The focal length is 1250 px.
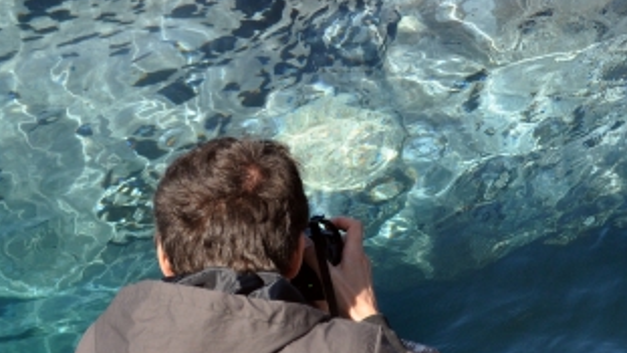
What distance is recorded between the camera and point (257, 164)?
3.04 m

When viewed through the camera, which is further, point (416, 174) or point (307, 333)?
point (416, 174)

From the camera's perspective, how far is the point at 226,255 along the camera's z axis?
9.71 feet

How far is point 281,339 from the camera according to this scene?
2.74m

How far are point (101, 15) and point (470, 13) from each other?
2.00 meters

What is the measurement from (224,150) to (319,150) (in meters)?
3.01

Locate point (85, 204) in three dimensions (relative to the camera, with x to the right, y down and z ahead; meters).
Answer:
(-1.14, 0.14, 6.27)

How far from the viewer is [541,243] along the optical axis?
19.4ft

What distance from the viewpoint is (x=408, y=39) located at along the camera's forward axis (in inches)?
244

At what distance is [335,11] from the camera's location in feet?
20.9

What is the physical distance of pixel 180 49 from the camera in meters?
6.45

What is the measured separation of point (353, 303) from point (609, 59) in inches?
126

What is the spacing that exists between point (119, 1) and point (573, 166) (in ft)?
8.51

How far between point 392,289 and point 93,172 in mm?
1606

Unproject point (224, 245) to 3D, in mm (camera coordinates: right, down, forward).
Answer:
(-209, 162, 2961)

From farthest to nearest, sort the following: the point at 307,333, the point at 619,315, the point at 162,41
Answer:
the point at 162,41 → the point at 619,315 → the point at 307,333

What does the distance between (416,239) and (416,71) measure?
2.73 ft

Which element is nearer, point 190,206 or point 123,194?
point 190,206

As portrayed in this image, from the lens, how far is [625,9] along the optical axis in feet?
20.0

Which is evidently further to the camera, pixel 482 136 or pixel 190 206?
pixel 482 136

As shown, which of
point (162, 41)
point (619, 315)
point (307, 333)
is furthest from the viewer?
point (162, 41)

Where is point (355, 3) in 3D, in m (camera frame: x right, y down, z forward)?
(0.22, -0.89, 6.38)

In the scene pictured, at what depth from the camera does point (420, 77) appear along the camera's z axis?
6.13 meters
